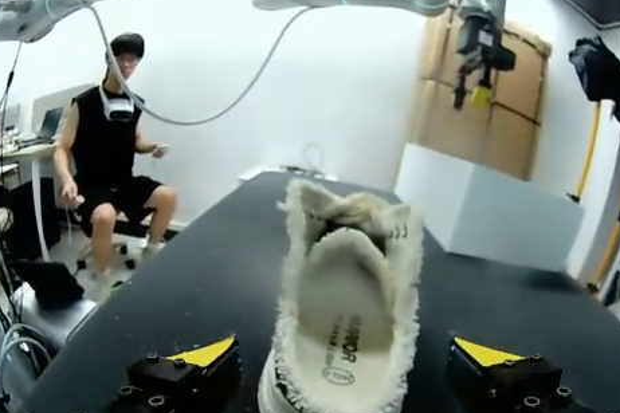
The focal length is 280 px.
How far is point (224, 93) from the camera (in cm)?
138.2
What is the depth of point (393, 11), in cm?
122.7
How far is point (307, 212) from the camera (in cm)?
18.6
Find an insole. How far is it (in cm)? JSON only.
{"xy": [344, 321], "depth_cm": 18.5}
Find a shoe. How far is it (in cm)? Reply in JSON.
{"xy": [333, 382], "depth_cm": 13.3}
